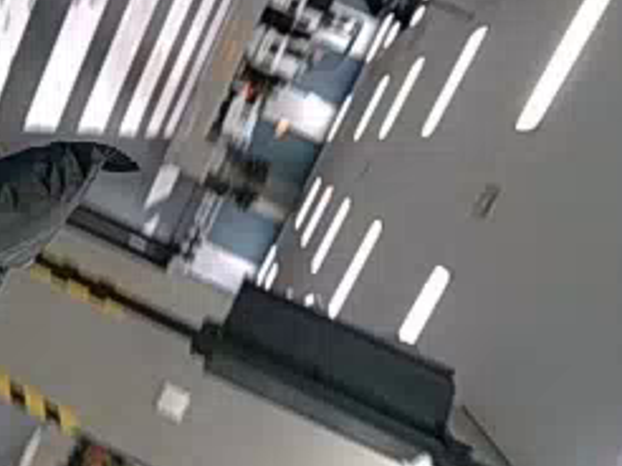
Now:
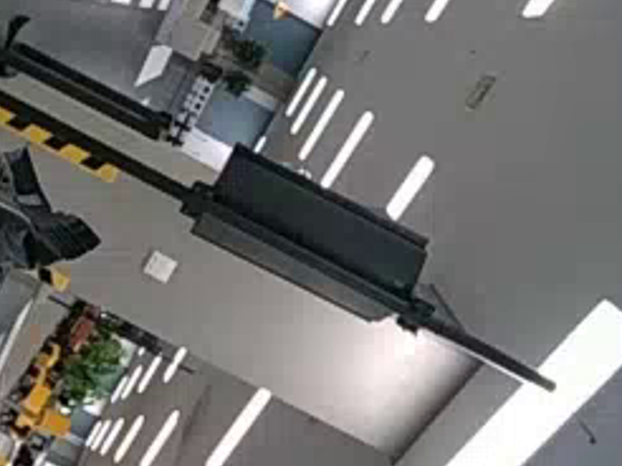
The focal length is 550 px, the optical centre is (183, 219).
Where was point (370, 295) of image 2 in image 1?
[399, 434]
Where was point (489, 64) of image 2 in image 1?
[489, 176]
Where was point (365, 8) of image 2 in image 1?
[362, 125]
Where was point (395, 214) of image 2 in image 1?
[414, 331]
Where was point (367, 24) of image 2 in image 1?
[365, 139]
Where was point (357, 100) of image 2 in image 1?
[364, 210]
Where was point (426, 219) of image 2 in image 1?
[446, 335]
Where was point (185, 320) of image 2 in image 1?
[201, 460]
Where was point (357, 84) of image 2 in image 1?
[362, 196]
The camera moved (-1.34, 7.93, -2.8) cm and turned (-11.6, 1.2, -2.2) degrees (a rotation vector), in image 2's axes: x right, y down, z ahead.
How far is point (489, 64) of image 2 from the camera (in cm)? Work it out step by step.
Match in image 1: (489, 176)
Lens distortion: small
Without the rotation = (489, 176) rotated by (11.6, -1.2, 2.2) degrees = (488, 74)
Shift in y = 74 - 64 = 10 px
Pixels from centre = 74 - 219 = -145 px
Depth = (focal length × move down - pixels from centre × move ahead) / shift = (550 × 7.93 - (-145) × (-2.8)) / 10 = (4361.5 - 406) / 10 = 3955.5 / 10 = 395.6 cm
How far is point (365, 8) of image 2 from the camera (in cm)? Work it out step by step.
Match in image 1: (362, 125)
Lens distortion: small
Without the rotation = (362, 125) rotated by (11.6, -1.2, 2.2) degrees = (365, 13)
Shift in y = 13 - 8 = 5 px, too small to triangulate
Estimated depth ≈ 934.6 cm
